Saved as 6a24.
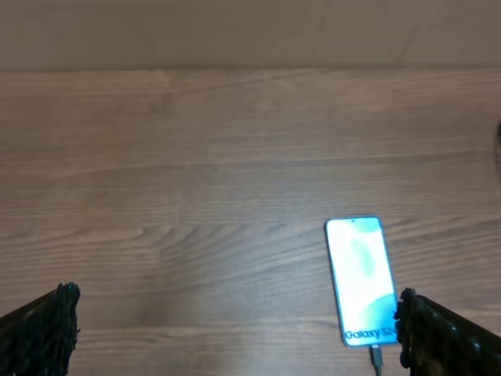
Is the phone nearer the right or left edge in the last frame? Right.
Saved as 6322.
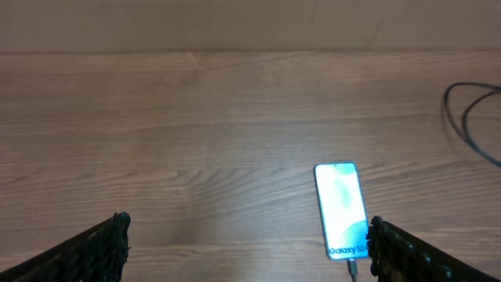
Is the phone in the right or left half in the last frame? Right.
